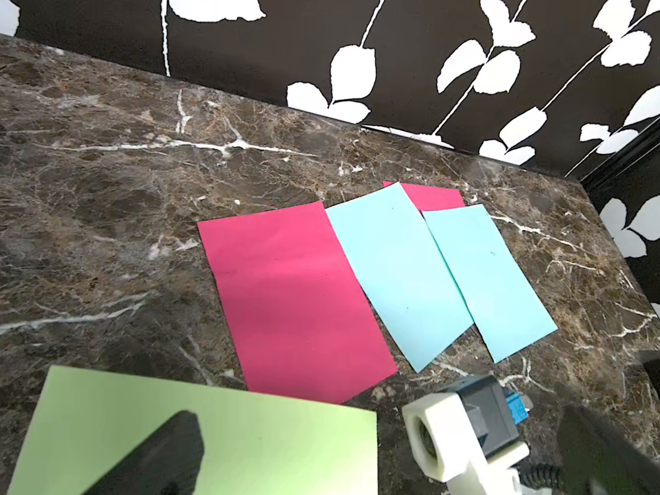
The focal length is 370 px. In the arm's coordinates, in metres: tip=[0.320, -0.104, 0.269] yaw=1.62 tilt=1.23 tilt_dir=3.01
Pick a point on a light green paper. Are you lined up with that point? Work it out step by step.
Light green paper: pixel (288, 475)
Spot straight below the gripper: (287, 475)
Offset right in the image: about 0.001 m
Offset up in the image: about 0.000 m
Image right, in the arm's axes = (cos(yaw), sin(yaw)) = (cos(1.62), sin(1.62)) = (-0.049, 0.999)
Image up, in the arm's axes = (-sin(yaw), cos(yaw)) = (-0.999, -0.049)
Move = offset right * image right + offset up * image up = 0.001 * (-0.049, 0.999) + 0.000 * (-0.999, -0.049) = (0.000, 0.001) m
New position = tip + move = (0.320, -0.104) + (0.000, 0.001) = (0.320, -0.103) m
Length of the move = sqrt(0.000^2 + 0.001^2) = 0.001 m
Lined up (within 0.02 m)? 0.001 < 0.02, so yes
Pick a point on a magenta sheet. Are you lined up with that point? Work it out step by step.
Magenta sheet: pixel (306, 333)
Spot straight below the gripper: (287, 475)
Offset right in the image: about 0.045 m
Offset up in the image: about 0.135 m
Image right, in the arm's axes = (cos(yaw), sin(yaw)) = (cos(1.62), sin(1.62)) = (-0.049, 0.999)
Image up, in the arm's axes = (-sin(yaw), cos(yaw)) = (-0.999, -0.049)
Move = offset right * image right + offset up * image up = 0.045 * (-0.049, 0.999) + 0.135 * (-0.999, -0.049) = (-0.137, 0.038) m
New position = tip + move = (0.320, -0.104) + (-0.137, 0.038) = (0.183, -0.066) m
Length of the move = sqrt((-0.137)^2 + 0.038^2) = 0.142 m
Lined up (within 0.02 m)? 0.142 >= 0.02, so no
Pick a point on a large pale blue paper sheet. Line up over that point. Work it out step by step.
Large pale blue paper sheet: pixel (397, 262)
Spot straight below the gripper: (287, 475)
Offset right in the image: about 0.152 m
Offset up in the image: about 0.243 m
Image right, in the arm's axes = (cos(yaw), sin(yaw)) = (cos(1.62), sin(1.62)) = (-0.049, 0.999)
Image up, in the arm's axes = (-sin(yaw), cos(yaw)) = (-0.999, -0.049)
Move = offset right * image right + offset up * image up = 0.152 * (-0.049, 0.999) + 0.243 * (-0.999, -0.049) = (-0.250, 0.140) m
New position = tip + move = (0.320, -0.104) + (-0.250, 0.140) = (0.070, 0.036) m
Length of the move = sqrt((-0.250)^2 + 0.140^2) = 0.287 m
Already lined up (within 0.02 m)? 0.287 >= 0.02, so no
